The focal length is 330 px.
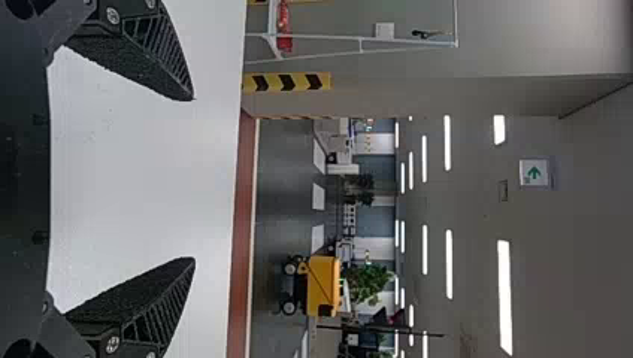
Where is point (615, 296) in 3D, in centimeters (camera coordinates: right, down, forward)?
(194.0, 78.2, 212.3)

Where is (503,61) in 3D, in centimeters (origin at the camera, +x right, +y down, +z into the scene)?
(116.2, -73.8, 204.7)

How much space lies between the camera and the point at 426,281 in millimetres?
8335

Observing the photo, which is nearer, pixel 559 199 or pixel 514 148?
pixel 559 199

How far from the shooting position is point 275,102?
102.48 inches

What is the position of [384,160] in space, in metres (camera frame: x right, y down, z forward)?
(2.345, -0.642, 12.073)

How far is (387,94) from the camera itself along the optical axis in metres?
2.374

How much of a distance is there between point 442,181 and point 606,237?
4803mm

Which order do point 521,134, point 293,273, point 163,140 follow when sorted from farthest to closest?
1. point 293,273
2. point 521,134
3. point 163,140

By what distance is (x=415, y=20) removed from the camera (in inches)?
85.51

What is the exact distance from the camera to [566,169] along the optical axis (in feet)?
8.725

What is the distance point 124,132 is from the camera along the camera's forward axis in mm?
310

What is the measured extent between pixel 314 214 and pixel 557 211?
4792 millimetres

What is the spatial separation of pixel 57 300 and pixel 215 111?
0.321 metres

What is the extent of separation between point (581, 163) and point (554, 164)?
0.357 m

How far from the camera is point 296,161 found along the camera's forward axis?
17.135 ft

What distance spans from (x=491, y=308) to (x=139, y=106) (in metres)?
4.840

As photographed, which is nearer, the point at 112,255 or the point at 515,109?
the point at 112,255

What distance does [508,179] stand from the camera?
3.744 m

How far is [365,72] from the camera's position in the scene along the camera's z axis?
2162mm

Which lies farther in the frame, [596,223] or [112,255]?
[596,223]

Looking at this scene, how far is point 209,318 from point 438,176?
7474mm

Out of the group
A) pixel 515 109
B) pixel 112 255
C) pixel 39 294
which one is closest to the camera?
pixel 39 294
